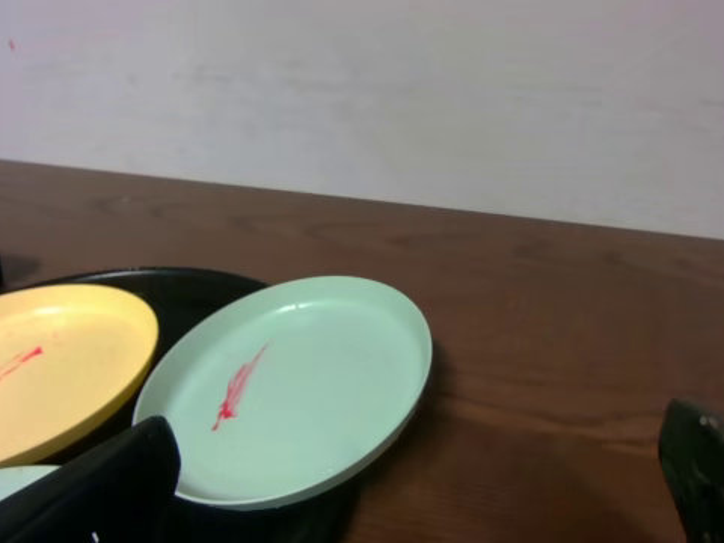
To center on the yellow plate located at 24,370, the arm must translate left.
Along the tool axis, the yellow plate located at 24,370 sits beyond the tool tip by twenty-one centimetres.
